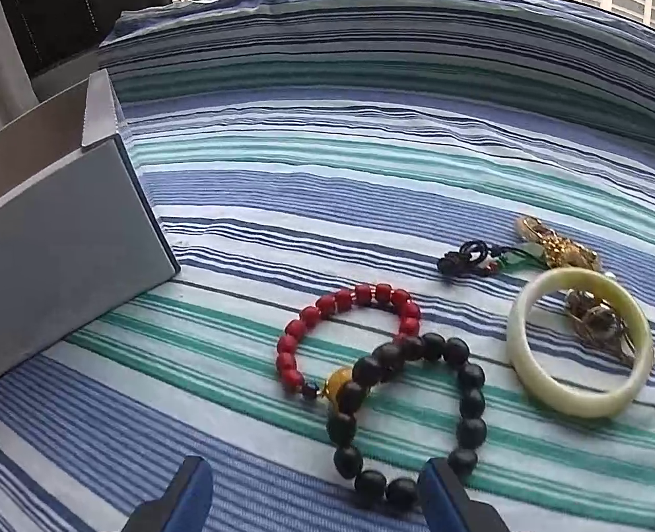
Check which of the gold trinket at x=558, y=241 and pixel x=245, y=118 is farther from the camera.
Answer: pixel x=245, y=118
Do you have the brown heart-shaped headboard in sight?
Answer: nope
